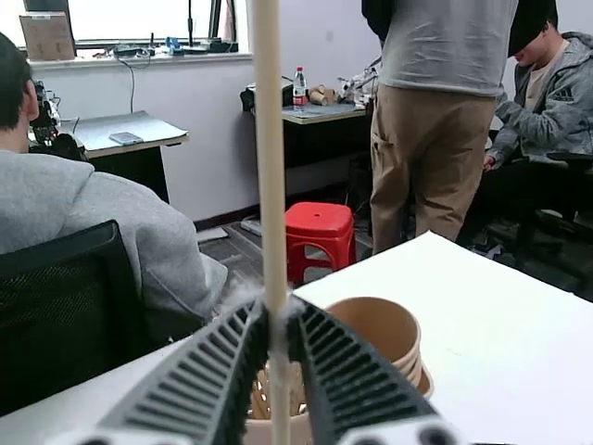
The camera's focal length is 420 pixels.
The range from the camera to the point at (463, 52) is 1123 millimetres.
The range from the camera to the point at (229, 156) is 2374 millimetres.
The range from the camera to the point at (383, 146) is 1378 millimetres.
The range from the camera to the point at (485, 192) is 1661 millimetres.
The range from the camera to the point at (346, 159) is 2827 millimetres.
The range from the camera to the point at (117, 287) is 567 millimetres.
